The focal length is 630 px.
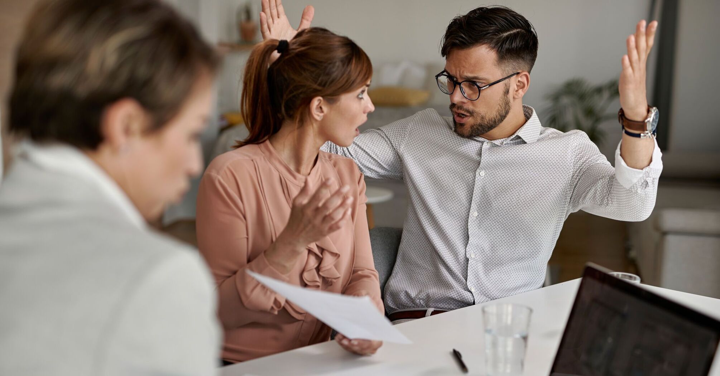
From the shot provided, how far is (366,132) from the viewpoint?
1886 millimetres

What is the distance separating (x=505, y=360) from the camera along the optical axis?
36.8 inches

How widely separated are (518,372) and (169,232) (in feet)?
13.4

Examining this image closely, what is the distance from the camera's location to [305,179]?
4.35 feet

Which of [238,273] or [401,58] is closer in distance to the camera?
[238,273]

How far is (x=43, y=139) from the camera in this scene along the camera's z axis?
0.58 m

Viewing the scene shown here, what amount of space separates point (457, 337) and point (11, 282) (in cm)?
78

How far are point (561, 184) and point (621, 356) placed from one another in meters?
0.94

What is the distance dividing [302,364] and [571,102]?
4.96 m

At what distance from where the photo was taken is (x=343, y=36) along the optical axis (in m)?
1.33

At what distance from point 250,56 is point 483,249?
0.81 m

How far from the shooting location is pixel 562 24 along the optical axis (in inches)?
214

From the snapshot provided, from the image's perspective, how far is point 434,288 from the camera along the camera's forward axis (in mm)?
1714

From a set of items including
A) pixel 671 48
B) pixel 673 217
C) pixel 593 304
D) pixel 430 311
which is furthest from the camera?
pixel 671 48

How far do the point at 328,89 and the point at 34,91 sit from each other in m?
0.77

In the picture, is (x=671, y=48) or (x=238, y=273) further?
(x=671, y=48)

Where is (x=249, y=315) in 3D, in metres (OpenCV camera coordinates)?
(-0.21, 0.24, 1.18)

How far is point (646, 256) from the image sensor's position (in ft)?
10.7

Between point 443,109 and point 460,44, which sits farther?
point 443,109

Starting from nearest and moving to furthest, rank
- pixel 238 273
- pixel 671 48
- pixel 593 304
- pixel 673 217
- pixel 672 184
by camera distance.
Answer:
1. pixel 593 304
2. pixel 238 273
3. pixel 673 217
4. pixel 672 184
5. pixel 671 48

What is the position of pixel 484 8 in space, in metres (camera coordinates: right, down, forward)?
(0.35, -0.51, 1.79)

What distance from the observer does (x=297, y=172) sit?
1350 millimetres

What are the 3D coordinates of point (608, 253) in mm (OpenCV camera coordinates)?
(1636, 434, 4176)
